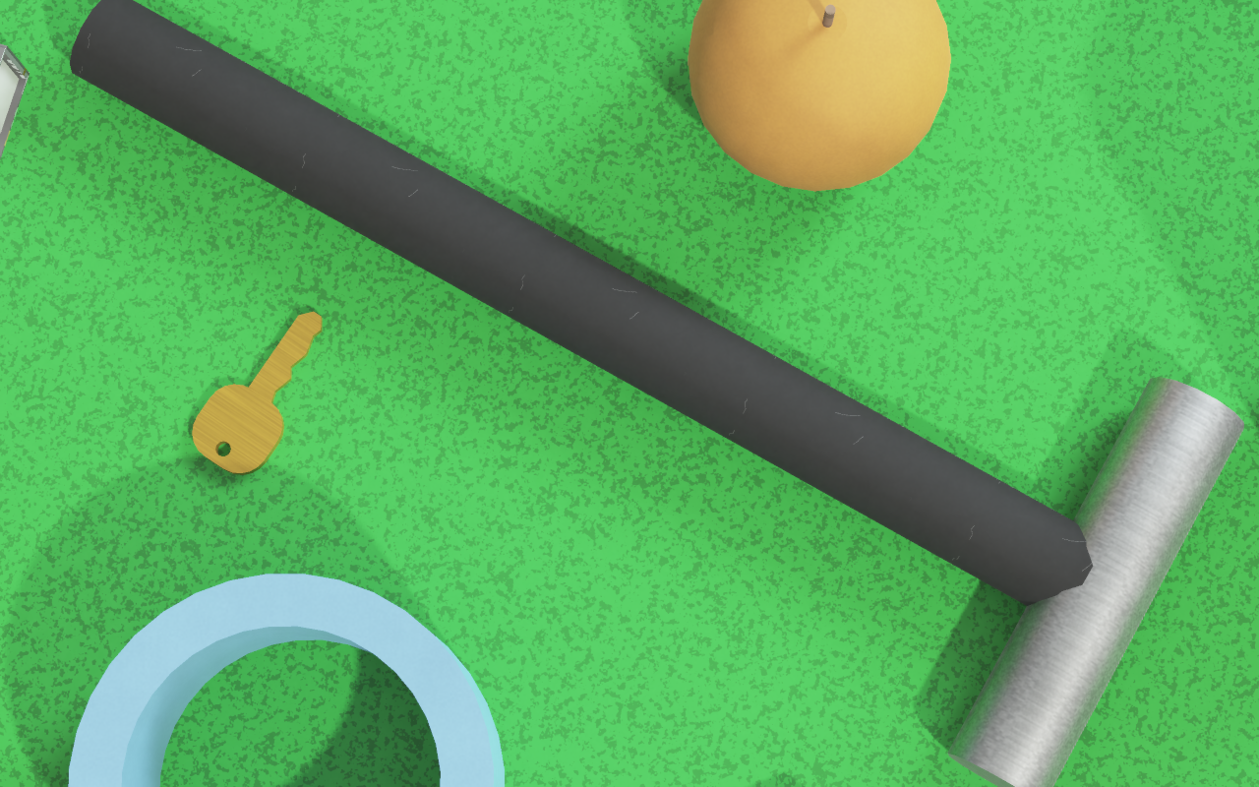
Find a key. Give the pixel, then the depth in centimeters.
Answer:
(254,405), 65.3 centimeters

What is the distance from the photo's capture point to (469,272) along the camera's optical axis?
640 mm

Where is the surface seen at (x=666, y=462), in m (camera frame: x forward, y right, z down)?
(0.654, 0.010, 0.018)

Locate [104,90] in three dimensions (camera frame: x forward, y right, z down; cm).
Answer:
(65.8, -13.8, -8.0)

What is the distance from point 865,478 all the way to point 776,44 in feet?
0.363

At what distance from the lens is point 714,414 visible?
635 mm

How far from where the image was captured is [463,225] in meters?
0.639

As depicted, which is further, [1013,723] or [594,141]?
[594,141]

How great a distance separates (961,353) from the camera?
0.659m

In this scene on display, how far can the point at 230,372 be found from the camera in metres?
0.659

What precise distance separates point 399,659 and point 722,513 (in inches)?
3.98

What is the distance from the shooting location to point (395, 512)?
0.652 metres

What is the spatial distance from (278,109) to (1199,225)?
9.62 inches

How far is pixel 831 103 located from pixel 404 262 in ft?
0.414

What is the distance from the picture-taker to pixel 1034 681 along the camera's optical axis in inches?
24.35

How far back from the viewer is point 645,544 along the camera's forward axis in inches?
25.61
